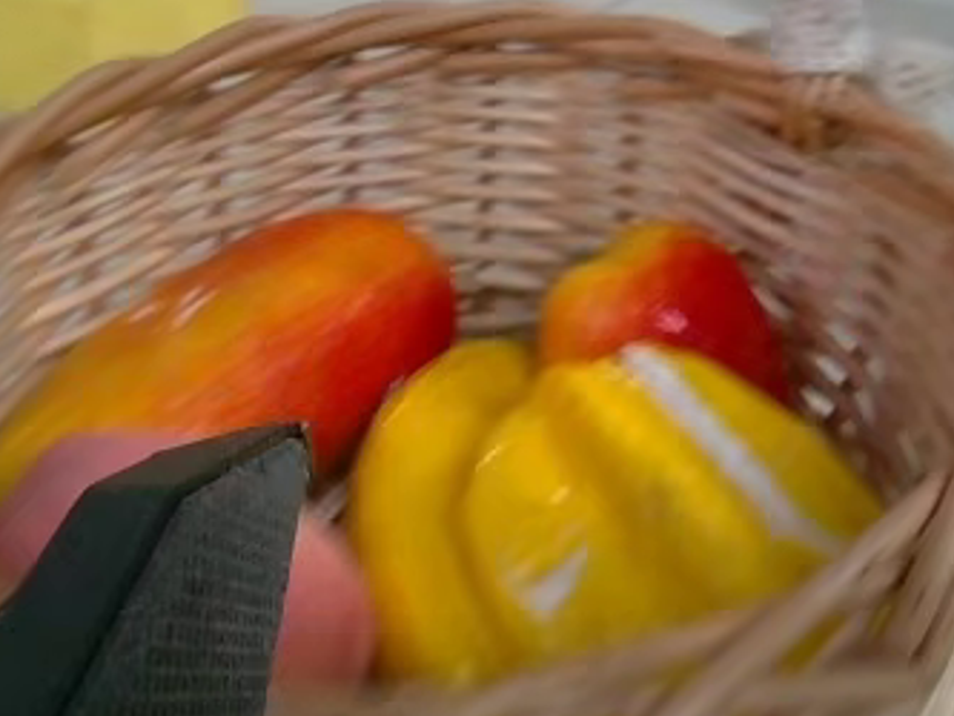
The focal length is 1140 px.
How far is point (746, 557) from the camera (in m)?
0.181
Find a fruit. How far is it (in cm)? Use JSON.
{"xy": [666, 282], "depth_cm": 23.9}
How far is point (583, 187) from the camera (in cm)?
27.2
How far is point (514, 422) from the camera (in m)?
0.209
